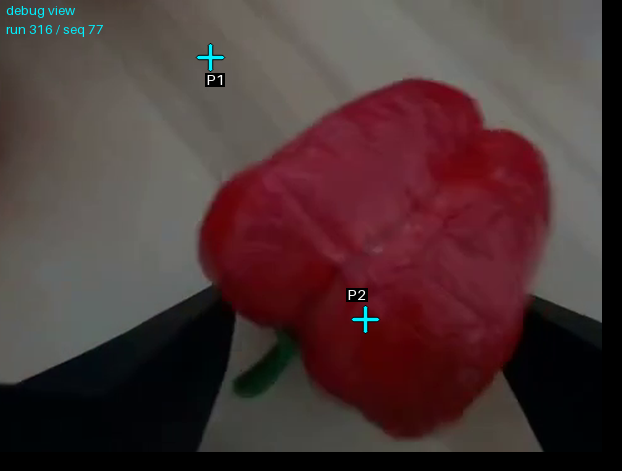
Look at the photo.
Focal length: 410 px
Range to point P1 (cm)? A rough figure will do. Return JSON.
{"result_cm": 14}
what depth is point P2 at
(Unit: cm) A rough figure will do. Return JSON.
{"result_cm": 7}
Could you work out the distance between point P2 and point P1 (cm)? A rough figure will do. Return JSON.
{"result_cm": 11}
